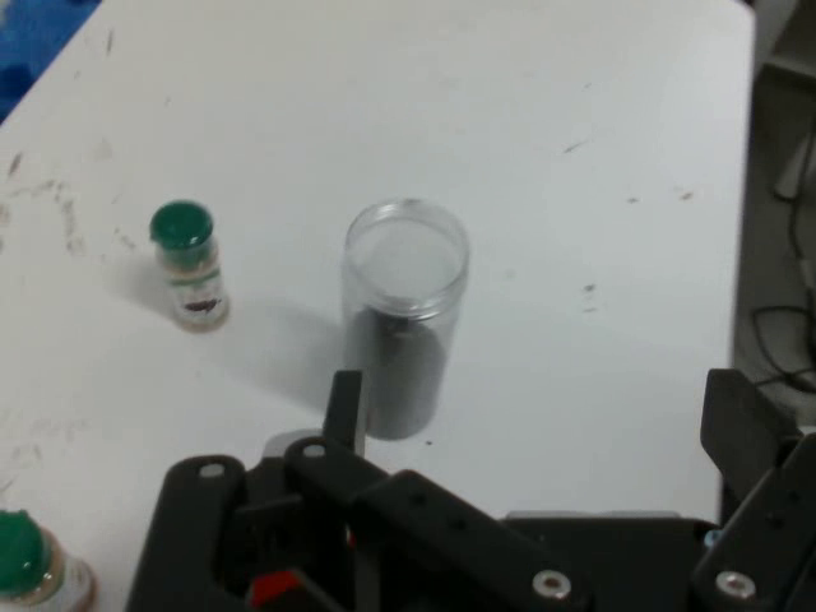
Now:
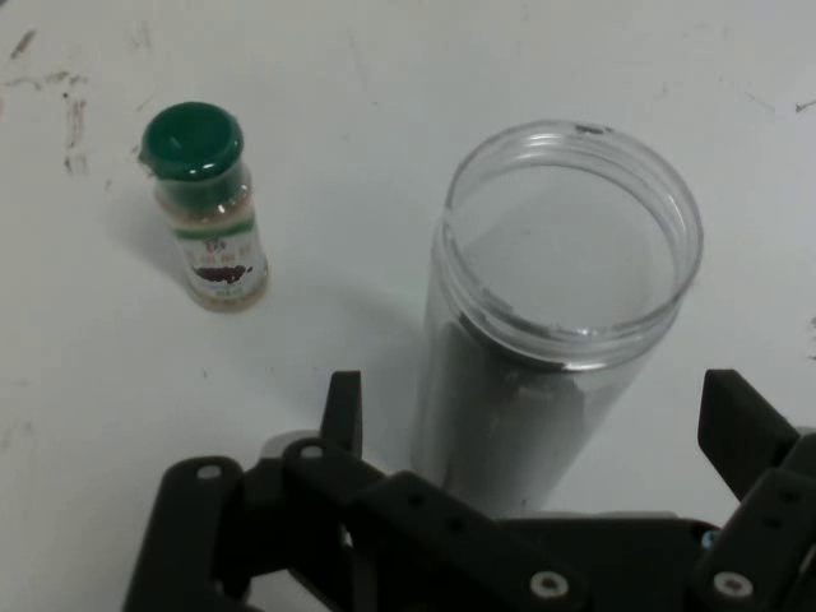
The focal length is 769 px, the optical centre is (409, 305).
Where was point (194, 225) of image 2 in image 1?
[184, 276]
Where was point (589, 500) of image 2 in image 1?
[458, 414]
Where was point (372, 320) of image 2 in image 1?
[305, 325]
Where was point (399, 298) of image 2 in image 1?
[320, 308]
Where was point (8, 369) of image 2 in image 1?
[59, 391]
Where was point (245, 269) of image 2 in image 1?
[217, 301]
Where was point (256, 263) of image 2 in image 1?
[223, 296]
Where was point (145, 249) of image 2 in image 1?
[139, 298]
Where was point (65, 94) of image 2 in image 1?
[56, 198]
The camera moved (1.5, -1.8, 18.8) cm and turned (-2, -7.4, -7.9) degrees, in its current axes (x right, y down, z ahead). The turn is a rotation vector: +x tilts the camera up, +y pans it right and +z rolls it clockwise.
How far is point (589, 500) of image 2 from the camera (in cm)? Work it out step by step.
Match in image 1: (458, 414)
Lens distortion: small
Corrected for the turn = (458, 414) rotated by (2, 7.4, 7.9) degrees = (544, 401)
Disparity in y = 401 − 500 = -99 px
Pixels from centre = 401 − 305 = 96 px
Depth = (focal length × move down − pixels from centre × move ahead) / disparity = (769 × (-1.8) − 96 × 18.8) / (-99) = (-1384.2 − 1804.8) / (-99) = -3189 / (-99) = 32.2 cm
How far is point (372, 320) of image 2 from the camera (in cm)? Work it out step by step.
Match in image 1: (305, 325)
Lens distortion: small
Corrected for the turn = (305, 325) rotated by (2, 7.4, 7.9) degrees = (405, 291)
Disparity in x = 405 − 372 = 33 px
Pixels from centre = 405 − 409 = -4 px
Depth = (focal length × move right − pixels from centre × move ahead) / disparity = (769 × 1.5 − (-4) × 18.8) / 33 = (1153.5 − (-75.2)) / 33 = 1228.7 / 33 = 37.2 cm
